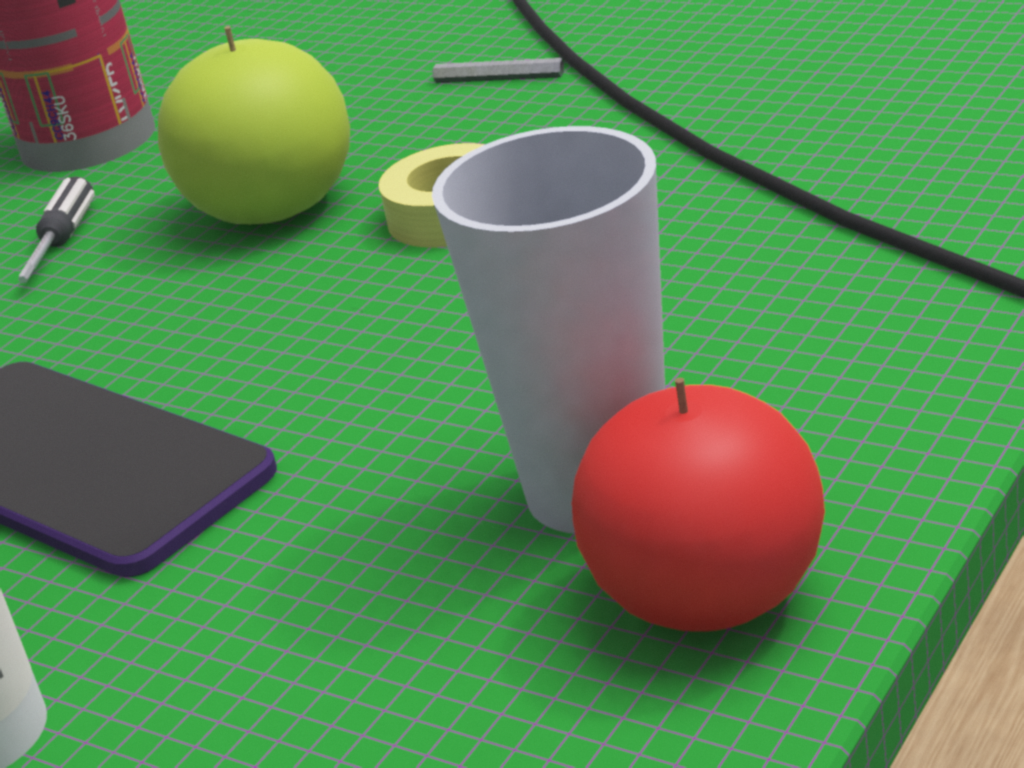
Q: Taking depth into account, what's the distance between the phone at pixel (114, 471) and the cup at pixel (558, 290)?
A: 0.197 m
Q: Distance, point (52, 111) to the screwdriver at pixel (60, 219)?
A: 0.083 m
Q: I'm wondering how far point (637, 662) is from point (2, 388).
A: 0.297 m
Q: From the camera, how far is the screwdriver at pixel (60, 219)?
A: 0.826 m
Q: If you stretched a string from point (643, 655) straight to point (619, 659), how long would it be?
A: 0.007 m
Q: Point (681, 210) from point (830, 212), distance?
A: 0.063 m
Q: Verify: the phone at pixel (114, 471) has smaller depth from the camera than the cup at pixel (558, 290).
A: no
